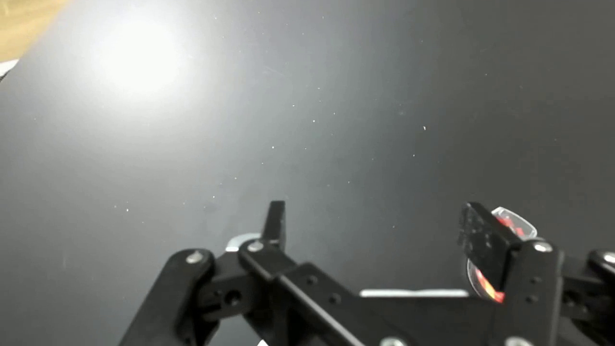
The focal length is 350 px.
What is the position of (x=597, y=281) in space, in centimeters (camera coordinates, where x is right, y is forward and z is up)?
(9.0, 11.0, -3.3)

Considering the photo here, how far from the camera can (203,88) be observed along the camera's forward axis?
41.1 cm

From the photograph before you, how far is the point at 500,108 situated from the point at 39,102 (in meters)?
0.529

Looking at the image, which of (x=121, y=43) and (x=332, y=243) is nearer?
(x=332, y=243)

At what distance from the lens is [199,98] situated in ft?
1.330

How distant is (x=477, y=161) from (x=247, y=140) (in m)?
0.255

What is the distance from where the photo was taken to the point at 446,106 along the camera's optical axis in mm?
415

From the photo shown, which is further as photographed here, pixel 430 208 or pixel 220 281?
pixel 430 208

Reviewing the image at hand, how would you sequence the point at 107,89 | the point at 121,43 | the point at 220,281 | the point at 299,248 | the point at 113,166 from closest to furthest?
the point at 220,281, the point at 299,248, the point at 113,166, the point at 107,89, the point at 121,43

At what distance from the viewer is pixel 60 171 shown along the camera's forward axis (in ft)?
1.195

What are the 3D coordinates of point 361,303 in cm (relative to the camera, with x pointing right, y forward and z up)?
(1.2, 8.3, -3.0)

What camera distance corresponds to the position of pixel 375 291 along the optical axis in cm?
33.2

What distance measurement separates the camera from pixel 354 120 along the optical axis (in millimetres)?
402

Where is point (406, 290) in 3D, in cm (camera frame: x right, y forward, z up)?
(9.2, 33.4, -10.9)

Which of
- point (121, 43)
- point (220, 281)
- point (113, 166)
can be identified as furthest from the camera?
point (121, 43)

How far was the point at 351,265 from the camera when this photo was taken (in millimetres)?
341

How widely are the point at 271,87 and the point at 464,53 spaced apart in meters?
0.249

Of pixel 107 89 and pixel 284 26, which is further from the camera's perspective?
pixel 284 26

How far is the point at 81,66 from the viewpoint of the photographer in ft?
1.365

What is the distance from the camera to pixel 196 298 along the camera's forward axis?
98 millimetres

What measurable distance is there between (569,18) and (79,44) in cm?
63.5

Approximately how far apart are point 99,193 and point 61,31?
229mm

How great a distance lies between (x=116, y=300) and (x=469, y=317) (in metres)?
0.325
